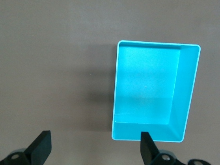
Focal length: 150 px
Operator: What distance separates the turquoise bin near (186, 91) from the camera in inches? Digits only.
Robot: 19.5
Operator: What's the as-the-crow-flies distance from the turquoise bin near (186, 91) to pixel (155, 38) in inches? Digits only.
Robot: 8.1
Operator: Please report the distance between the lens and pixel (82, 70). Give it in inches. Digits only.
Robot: 21.5
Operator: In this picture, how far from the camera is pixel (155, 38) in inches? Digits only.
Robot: 20.7
